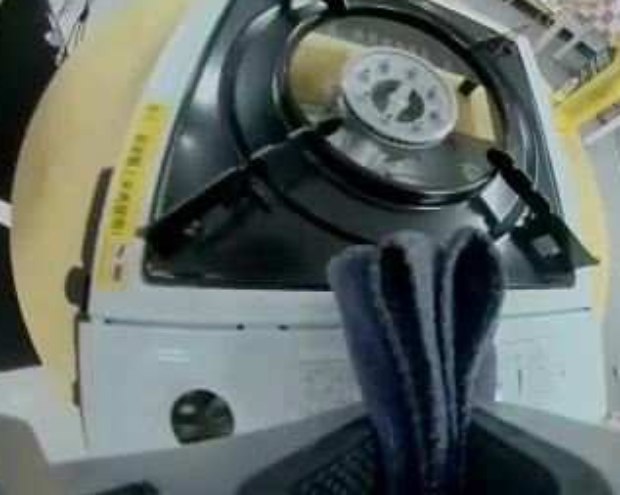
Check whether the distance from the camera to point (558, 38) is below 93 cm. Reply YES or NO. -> NO
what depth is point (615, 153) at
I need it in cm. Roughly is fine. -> 135 cm
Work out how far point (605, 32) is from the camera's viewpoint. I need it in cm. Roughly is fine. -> 86 cm
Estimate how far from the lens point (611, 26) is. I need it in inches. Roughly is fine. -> 32 in
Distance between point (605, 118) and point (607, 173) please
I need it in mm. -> 577 mm
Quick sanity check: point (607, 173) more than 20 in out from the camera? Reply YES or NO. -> YES
